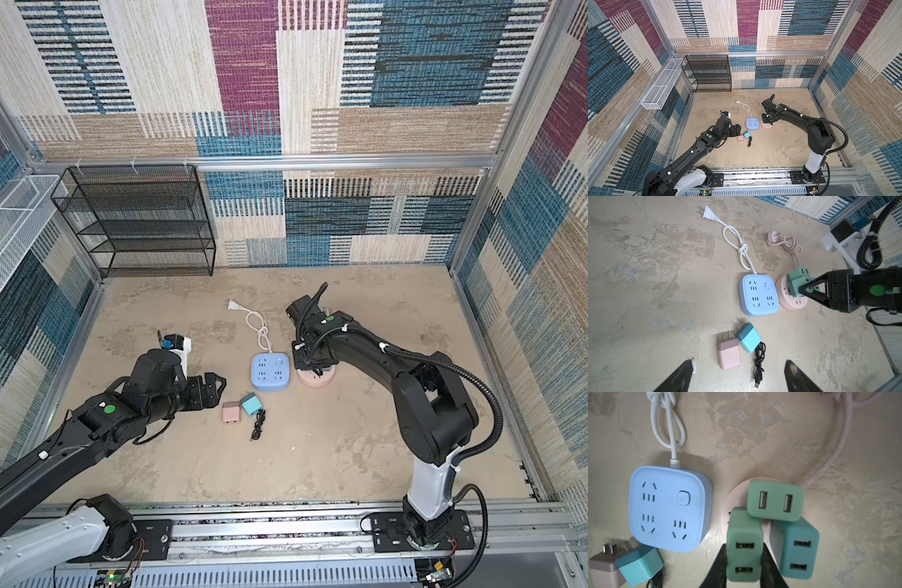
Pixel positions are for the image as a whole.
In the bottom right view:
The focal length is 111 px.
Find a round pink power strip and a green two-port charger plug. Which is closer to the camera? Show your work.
Round pink power strip: at (733, 500), depth ≈ 12.8 cm
Green two-port charger plug: at (744, 541), depth ≈ 7.4 cm
Compare the depths: 7.4 < 12.8
Closer: green two-port charger plug
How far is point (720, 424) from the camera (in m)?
0.148
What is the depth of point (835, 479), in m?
0.146
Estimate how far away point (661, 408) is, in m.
0.151
